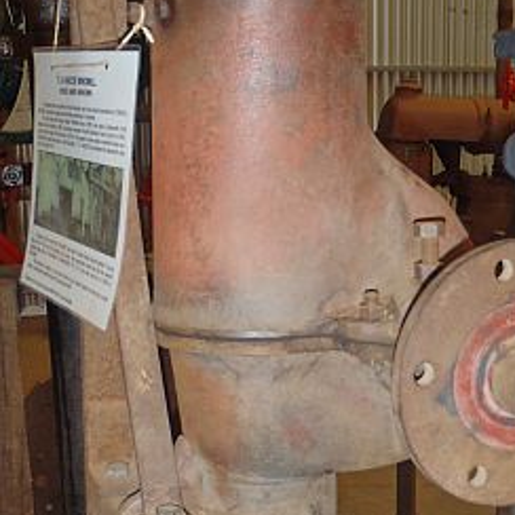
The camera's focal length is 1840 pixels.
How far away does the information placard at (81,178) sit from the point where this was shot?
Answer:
About 2.06 m.
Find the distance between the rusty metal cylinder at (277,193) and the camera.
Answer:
About 1.93 m.
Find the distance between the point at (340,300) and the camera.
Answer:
About 1.98 m.
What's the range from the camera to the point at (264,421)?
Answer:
About 2.00 m.
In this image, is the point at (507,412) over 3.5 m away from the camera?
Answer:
No.
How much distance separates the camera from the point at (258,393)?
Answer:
About 1.99 m.
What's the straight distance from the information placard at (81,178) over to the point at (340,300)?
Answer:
About 0.33 m.
